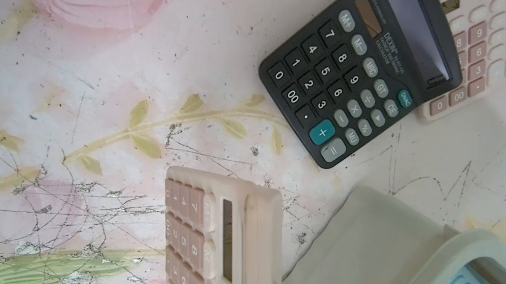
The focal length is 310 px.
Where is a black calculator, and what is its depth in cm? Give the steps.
Position in the image: (370, 60)
Edge pixels: (330, 5), (402, 117)
Span in pixels = √((402 - 330)² + (117 - 5)²) = 133 px
Actual span ≈ 11.9 cm
Distance = focal length × actual span / span in pixels = 310 × 11.9 / 133 = 27.7 cm
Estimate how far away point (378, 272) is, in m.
0.23
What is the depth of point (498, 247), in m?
0.19
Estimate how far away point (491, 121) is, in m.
0.34
